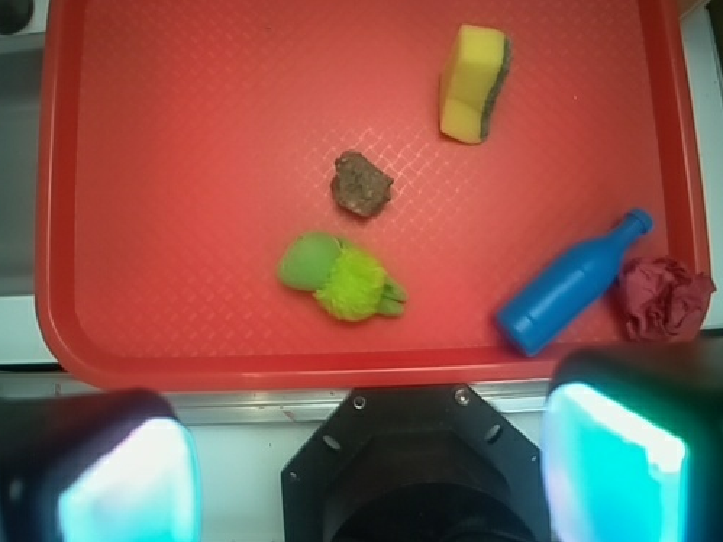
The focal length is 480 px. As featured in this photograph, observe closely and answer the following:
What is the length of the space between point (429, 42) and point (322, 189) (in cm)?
11.9

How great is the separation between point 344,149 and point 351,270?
0.081 meters

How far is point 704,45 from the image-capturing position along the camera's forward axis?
29.8 cm

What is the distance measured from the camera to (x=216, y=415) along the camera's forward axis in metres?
0.298

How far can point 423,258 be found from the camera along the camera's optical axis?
0.973 ft

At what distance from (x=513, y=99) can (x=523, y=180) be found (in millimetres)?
54

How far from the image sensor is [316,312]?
297 millimetres

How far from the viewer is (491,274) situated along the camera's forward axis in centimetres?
29.6

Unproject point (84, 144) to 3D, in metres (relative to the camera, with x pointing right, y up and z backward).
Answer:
(-0.179, 0.081, -0.301)

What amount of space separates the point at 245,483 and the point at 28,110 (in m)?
0.283

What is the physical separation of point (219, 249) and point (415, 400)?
0.150 m

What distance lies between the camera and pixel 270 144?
30.0 centimetres

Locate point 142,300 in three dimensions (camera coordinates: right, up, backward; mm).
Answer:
(-136, -19, -298)

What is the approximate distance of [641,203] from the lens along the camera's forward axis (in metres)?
0.296

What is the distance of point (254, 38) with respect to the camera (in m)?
0.303

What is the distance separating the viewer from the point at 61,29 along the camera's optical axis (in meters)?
0.293

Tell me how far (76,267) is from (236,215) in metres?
0.107

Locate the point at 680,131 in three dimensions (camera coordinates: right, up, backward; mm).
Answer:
(199, 87, -281)
